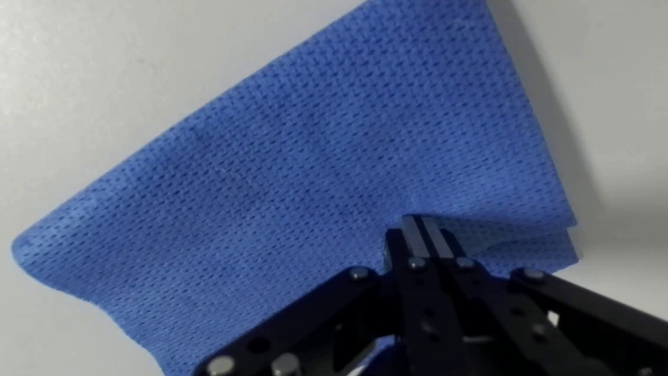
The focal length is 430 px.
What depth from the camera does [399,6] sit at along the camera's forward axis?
0.137 m

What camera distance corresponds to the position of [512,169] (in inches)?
6.26

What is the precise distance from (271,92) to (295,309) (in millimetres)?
77

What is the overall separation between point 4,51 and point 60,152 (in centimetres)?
3.8

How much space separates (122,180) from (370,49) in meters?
0.097

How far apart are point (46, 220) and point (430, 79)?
5.77 inches

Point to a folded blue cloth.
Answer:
[285,184]

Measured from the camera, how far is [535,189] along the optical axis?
162 millimetres

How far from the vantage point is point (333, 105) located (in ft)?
0.489

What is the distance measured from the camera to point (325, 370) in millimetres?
102

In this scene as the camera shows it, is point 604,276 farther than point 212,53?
Yes

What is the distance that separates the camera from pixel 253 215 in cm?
16.8

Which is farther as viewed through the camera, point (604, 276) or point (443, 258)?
point (604, 276)

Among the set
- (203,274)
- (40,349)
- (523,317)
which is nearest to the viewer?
(523,317)

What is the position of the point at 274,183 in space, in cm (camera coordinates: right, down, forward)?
(-2.2, -0.2, 16.3)

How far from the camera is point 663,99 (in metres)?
0.164

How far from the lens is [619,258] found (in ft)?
0.630

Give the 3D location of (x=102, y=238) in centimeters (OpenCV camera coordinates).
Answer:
(-8.6, 1.9, 16.2)
